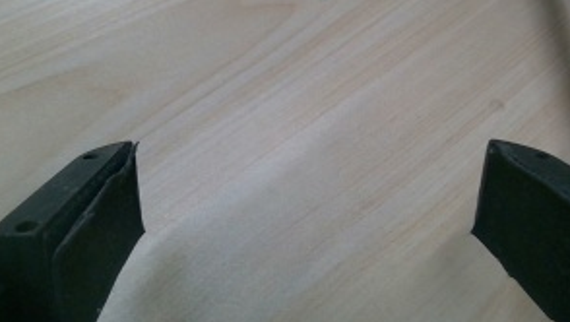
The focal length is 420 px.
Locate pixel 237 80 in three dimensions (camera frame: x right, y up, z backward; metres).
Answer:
(-0.019, 0.031, -0.162)

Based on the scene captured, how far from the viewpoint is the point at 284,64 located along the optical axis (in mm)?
168

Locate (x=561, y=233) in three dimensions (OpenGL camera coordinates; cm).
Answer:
(4.8, -1.3, -7.5)

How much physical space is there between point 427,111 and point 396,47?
0.03 m

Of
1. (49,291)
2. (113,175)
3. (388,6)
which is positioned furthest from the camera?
(388,6)

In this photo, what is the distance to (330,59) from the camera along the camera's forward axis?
0.17 meters

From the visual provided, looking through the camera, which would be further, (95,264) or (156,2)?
(156,2)

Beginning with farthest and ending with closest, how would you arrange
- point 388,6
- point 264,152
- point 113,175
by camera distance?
point 388,6 > point 264,152 > point 113,175

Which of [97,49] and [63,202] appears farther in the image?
[97,49]

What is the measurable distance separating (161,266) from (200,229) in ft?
0.05

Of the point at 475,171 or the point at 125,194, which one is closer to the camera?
the point at 125,194

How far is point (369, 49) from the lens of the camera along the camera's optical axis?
178mm

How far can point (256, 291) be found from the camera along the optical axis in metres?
0.13

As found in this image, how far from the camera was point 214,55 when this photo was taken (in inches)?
6.49

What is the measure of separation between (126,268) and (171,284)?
0.01 m

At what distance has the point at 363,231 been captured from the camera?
0.14 meters

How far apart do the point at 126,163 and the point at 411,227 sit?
0.10 metres

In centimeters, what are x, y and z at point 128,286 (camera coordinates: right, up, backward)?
(-4.7, -3.8, -12.7)

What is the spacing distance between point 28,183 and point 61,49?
0.06 meters

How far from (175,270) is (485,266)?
10.3cm

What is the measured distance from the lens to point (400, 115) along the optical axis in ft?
0.55

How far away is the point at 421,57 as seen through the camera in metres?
0.18

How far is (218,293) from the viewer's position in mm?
130
